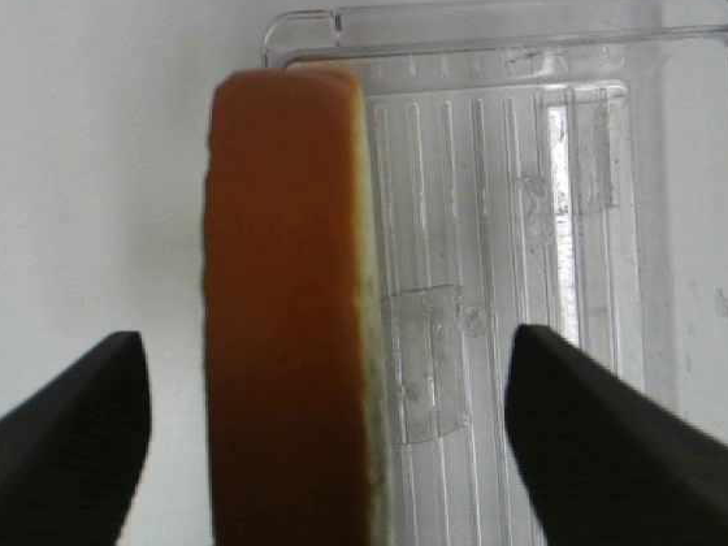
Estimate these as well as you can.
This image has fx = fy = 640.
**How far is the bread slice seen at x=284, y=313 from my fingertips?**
4.8 centimeters.

